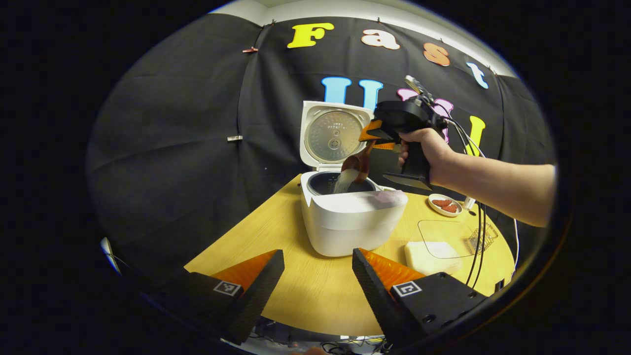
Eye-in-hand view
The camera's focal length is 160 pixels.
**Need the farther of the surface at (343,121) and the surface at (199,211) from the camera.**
surface at (199,211)

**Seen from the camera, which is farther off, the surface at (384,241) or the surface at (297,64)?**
surface at (297,64)

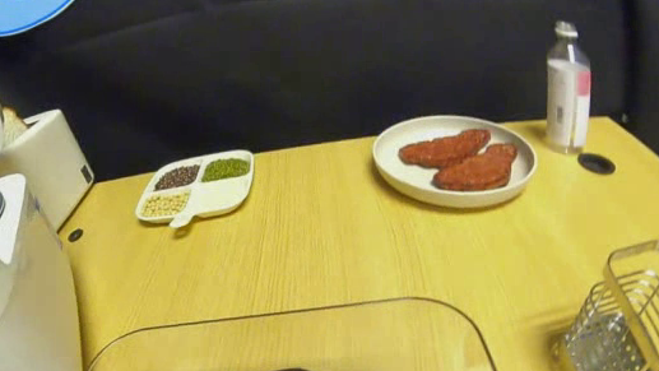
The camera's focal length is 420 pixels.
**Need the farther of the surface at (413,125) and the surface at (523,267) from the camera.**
surface at (413,125)

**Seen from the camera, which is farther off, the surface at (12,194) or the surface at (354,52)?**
surface at (354,52)

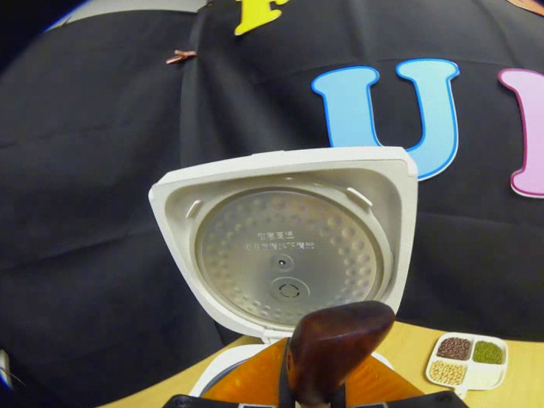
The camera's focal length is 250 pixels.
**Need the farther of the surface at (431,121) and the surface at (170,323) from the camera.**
surface at (170,323)

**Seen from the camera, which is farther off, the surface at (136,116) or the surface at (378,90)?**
surface at (136,116)

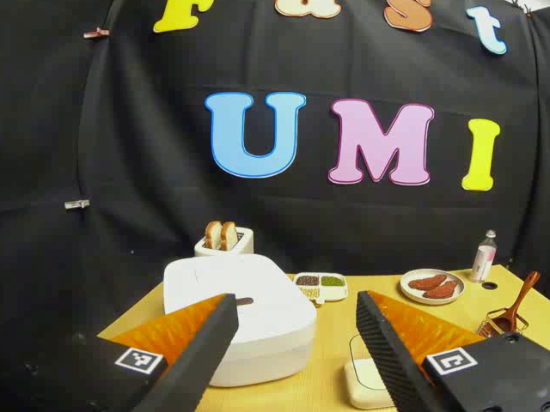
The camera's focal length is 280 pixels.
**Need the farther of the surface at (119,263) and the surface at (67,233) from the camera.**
surface at (119,263)

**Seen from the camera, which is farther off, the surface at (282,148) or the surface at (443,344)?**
surface at (282,148)

